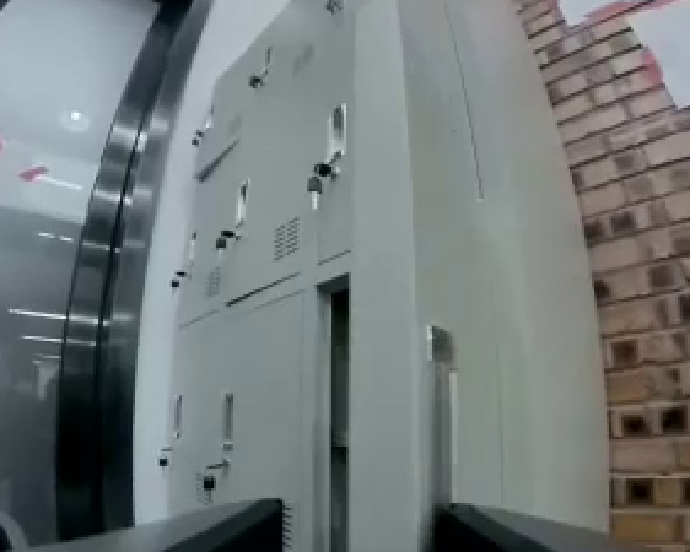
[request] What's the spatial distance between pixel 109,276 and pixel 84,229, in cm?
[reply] approximately 17.6 cm
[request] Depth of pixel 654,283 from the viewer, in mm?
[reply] approximately 532 mm
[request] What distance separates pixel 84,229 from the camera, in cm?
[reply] approximately 104.0 cm
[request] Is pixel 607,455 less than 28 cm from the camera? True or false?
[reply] false
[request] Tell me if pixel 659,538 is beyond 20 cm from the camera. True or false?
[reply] true
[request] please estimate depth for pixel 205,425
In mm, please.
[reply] approximately 700 mm
